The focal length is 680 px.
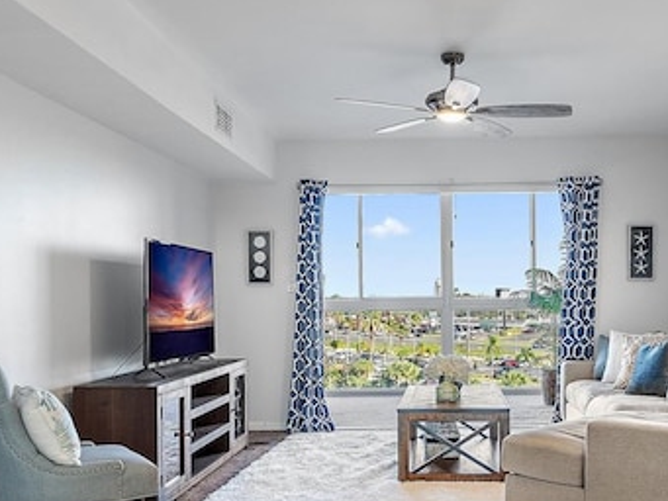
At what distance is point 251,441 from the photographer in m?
5.63

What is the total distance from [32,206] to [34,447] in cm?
143

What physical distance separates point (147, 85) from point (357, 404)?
11.8ft

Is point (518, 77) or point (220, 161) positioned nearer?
point (518, 77)

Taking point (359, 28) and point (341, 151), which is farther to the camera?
point (341, 151)

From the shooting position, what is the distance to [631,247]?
5774 mm

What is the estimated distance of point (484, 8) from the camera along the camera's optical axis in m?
3.39

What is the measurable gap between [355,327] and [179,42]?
3187mm

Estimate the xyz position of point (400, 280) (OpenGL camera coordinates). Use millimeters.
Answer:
(632, -287, -6301)

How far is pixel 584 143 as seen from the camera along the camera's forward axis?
592 cm

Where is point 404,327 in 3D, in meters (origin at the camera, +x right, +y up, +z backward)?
(0.67, -0.73, -6.29)

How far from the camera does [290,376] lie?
6.13m

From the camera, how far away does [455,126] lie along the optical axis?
5.54 meters

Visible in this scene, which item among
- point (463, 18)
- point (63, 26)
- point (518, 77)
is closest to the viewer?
point (63, 26)

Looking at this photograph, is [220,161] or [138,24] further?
[220,161]

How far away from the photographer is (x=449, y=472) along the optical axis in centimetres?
415

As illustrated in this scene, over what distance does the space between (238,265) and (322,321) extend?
3.04 feet

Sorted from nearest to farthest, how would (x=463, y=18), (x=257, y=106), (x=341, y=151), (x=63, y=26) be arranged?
(x=63, y=26) → (x=463, y=18) → (x=257, y=106) → (x=341, y=151)

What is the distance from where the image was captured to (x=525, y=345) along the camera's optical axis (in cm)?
615

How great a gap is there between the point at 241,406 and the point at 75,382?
1641mm

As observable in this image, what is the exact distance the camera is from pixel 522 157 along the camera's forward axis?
19.7 ft

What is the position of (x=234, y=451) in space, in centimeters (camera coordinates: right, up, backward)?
(-73, -150, -510)

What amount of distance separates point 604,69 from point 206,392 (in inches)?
136
